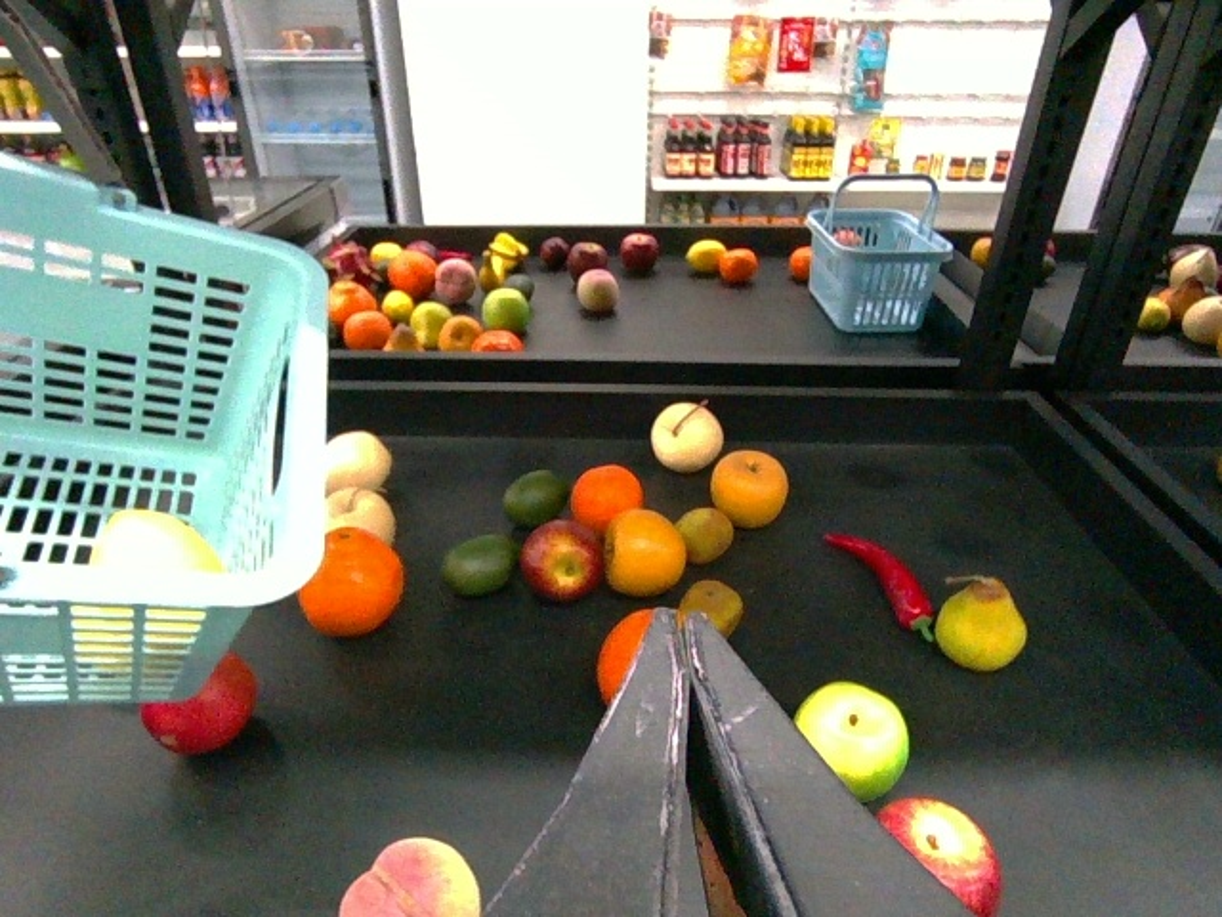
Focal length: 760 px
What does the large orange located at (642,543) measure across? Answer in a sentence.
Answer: To grasp the large orange located at (642,543), the gripper must open about 77 millimetres.
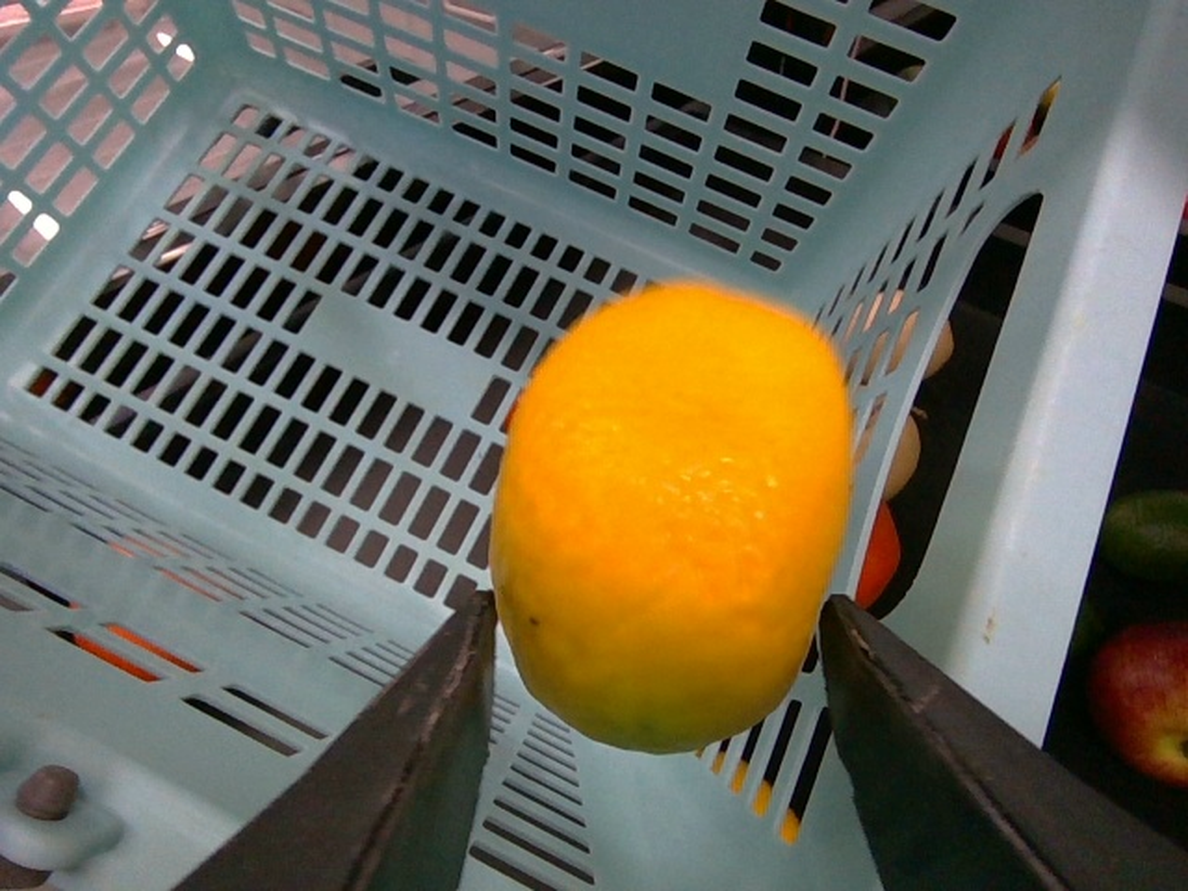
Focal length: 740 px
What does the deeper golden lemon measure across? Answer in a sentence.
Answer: To grasp the deeper golden lemon, the gripper must open about 45 millimetres.
